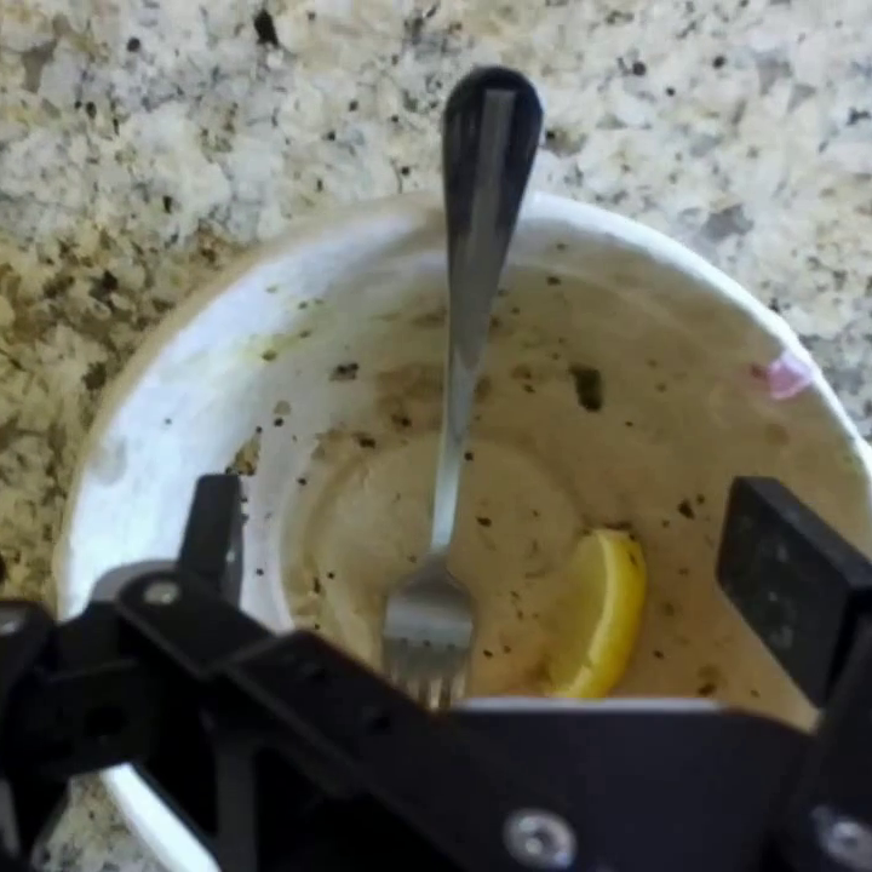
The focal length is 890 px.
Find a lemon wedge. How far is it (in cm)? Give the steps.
Location: (597, 613)
Edge pixels: (554, 608), (640, 621)
Size in the image = √((640 − 554)² + (621 − 608)²) = 87 px
Actual size ≈ 2.6 cm
Distance from the camera = focal length × actual size ÷ size in the image = 890 × 2.6 ÷ 87 = 26.6 cm
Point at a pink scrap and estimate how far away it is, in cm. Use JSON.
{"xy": [785, 373], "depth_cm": 20.0}
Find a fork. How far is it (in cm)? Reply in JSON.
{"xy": [494, 107], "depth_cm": 18.6}
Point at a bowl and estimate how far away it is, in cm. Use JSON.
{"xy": [650, 391], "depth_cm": 24.3}
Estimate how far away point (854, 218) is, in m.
0.256
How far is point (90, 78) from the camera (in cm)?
27.7
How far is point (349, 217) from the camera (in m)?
0.208
